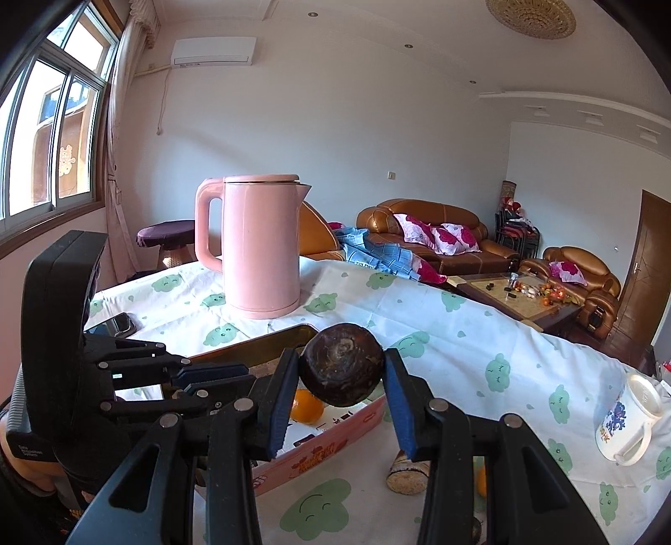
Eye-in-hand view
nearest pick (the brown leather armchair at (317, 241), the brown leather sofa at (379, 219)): the brown leather armchair
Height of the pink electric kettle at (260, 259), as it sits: 212 mm
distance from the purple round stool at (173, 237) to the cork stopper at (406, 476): 2002 mm
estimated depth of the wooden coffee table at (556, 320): 1211 mm
